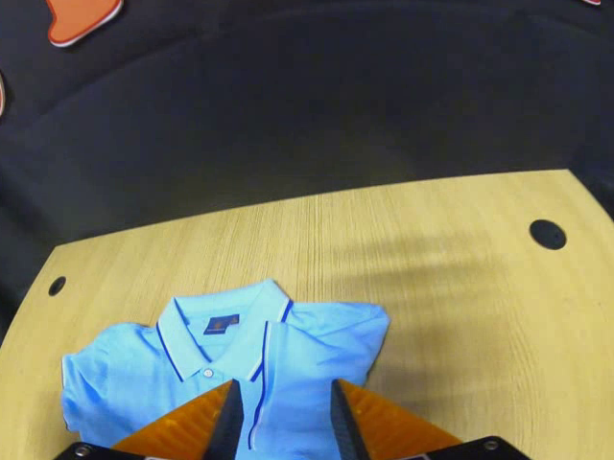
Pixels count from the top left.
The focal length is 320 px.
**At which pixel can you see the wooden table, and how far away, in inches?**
[489, 321], 9.6 in

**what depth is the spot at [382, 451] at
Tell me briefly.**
The spot at [382, 451] lies at roughly 2.9 in from the camera.

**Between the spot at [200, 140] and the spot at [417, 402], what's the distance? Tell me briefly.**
Taking depth into account, the spot at [200, 140] and the spot at [417, 402] are 15.7 in apart.

